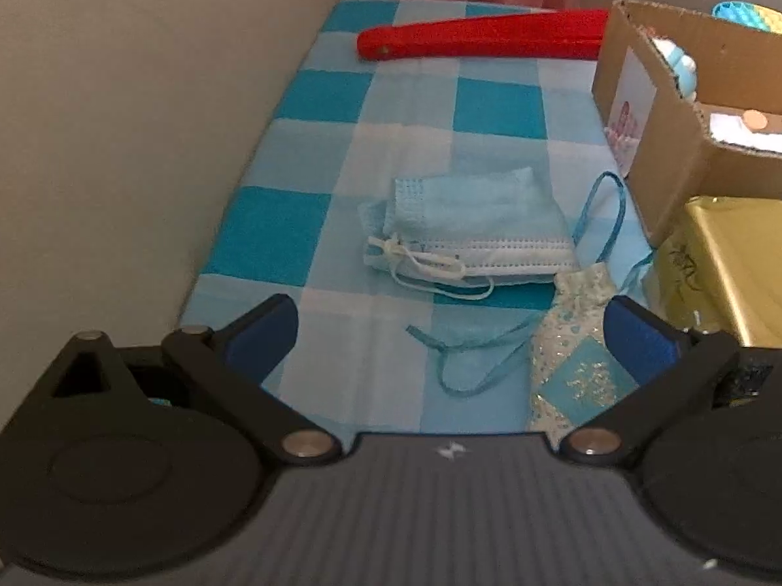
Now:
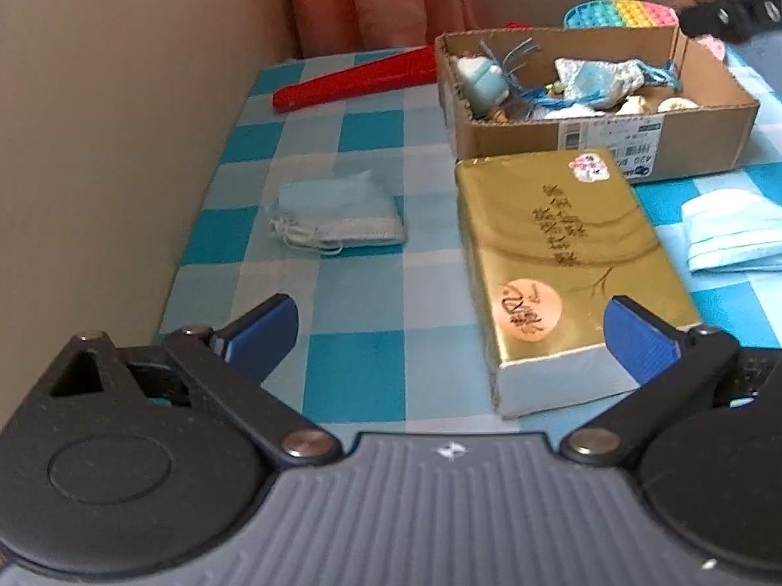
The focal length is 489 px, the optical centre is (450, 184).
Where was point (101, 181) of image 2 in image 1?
[80, 137]
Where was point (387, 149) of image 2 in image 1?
[524, 140]
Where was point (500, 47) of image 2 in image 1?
[686, 33]
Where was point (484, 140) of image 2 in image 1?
[716, 167]
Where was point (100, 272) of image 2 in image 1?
[64, 301]
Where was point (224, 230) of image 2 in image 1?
[275, 227]
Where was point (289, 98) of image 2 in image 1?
[381, 43]
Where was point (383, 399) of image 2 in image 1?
hidden
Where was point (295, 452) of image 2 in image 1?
on the gripper
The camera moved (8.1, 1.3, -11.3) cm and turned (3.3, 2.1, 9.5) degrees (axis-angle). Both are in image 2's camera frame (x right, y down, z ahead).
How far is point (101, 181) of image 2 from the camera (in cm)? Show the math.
In image 1: (80, 137)
Lens distortion: too large to triangulate
Estimated depth ≈ 22.9 cm
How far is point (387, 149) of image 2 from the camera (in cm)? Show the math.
In image 1: (524, 140)
Lens distortion: small
With the camera's turn undone = (524, 140) rotated by (-3.3, -2.1, -9.5) degrees = (500, 158)
Disparity in x = 500 − 387 = 113 px
Pixels from centre = 500 − 450 = 50 px
Depth = (focal length × move right − pixels from centre × move ahead) ÷ disparity = (489 × 8.1 − 50 × (-11.3)) ÷ 113 = (3960.9 − (-565)) ÷ 113 = 4525.9 ÷ 113 = 40.1 cm
